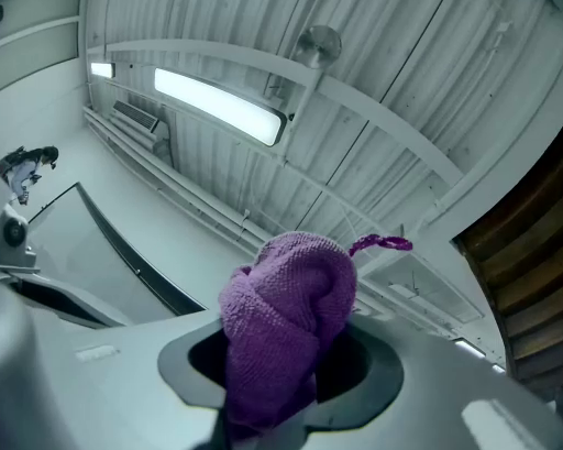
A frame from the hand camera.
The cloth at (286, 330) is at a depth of 5.5 cm.
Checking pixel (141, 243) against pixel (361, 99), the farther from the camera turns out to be pixel (141, 243).
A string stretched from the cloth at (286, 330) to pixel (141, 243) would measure 209.8 cm.
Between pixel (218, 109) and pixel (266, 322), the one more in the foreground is pixel (266, 322).
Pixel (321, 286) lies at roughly 6.2 cm from the camera.
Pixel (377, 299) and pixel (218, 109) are 202.9 cm apart.
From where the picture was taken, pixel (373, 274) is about 136.0 cm away.
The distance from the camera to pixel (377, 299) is 141.3 cm.
